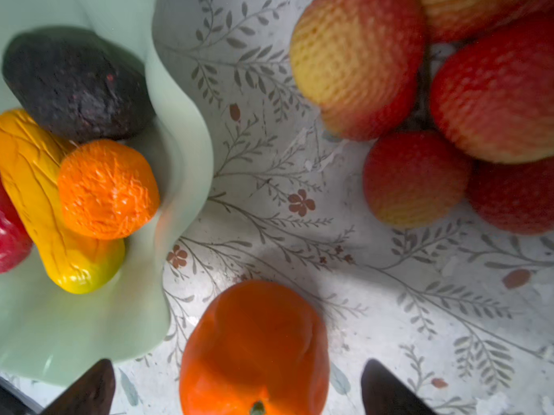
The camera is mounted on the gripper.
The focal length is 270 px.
Plotting raw top-origin pixel (x, y) centers on a standard y-up chart, which point sits nearer the chart's top, the dark avocado or the small orange seen at 106,182? Format: JSON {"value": "the small orange"}
From the camera's own point of view, is the dark avocado toward its left or right? Format: JSON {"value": "left"}
On the horizontal interval spanning the centers of the red-green strawberry-like fruit seen at 516,89 and the dark avocado, which end, right or left, is the dark avocado at? Format: JSON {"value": "left"}
If an object at the centre and the small orange seen at 106,182 were listed from left to right, would the small orange seen at 106,182 be listed before or after the centre object? Format: JSON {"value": "before"}
If the photo were rotated 180 degrees, which side of the red-green strawberry-like fruit seen at 516,89 would the small orange seen at 106,182 be on, left or right? Format: JSON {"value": "right"}
To bring the camera into contact with one of the red-green strawberry-like fruit seen at 516,89 or the dark avocado, which needs more travel? Format: JSON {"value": "the dark avocado"}
